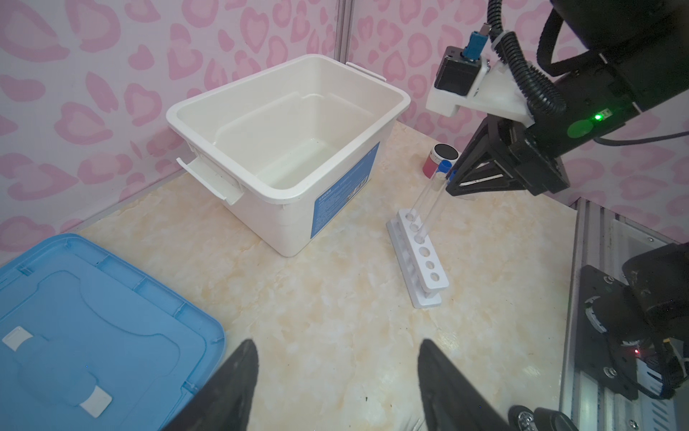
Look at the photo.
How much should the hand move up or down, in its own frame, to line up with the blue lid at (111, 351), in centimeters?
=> For the arm to point straight at the blue lid at (111, 351), its up/down shift in the end effector's frame is 18.7 cm down.
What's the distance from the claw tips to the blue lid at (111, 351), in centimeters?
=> Distance from the claw tips to the blue lid at (111, 351) is estimated at 36.1 cm.
